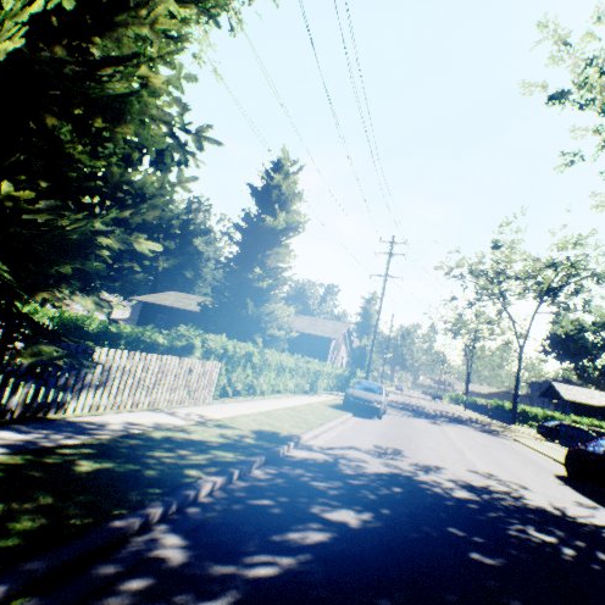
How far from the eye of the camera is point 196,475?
5.33 metres

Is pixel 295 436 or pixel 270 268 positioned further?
pixel 270 268

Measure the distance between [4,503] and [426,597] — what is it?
12.5 feet

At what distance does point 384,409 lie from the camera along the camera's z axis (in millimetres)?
19900

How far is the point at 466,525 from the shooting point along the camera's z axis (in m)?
5.64

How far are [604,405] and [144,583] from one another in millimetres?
61560

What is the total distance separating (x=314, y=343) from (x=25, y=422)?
30.4m

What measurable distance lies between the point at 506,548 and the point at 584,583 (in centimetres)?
88

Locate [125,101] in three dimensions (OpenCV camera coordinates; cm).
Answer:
(-199, -228, 456)

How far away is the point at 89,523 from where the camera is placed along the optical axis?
3563 mm

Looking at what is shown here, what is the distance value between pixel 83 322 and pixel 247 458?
25.3 ft

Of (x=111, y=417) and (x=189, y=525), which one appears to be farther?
(x=111, y=417)

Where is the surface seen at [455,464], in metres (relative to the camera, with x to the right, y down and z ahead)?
(4.16, 4.36, 10.35)

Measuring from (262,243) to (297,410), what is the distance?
2285cm

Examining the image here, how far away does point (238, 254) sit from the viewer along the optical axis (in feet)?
108

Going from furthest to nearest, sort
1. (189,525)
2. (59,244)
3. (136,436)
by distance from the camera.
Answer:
1. (136,436)
2. (59,244)
3. (189,525)

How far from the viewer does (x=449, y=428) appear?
2094cm

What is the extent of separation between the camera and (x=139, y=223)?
6.20m

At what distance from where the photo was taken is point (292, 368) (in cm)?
2121

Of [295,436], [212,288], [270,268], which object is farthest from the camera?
[212,288]

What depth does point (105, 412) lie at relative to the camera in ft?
26.0

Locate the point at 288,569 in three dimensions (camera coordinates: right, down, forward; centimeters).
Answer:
(-11, 239, 360)

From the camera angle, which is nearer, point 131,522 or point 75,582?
point 75,582
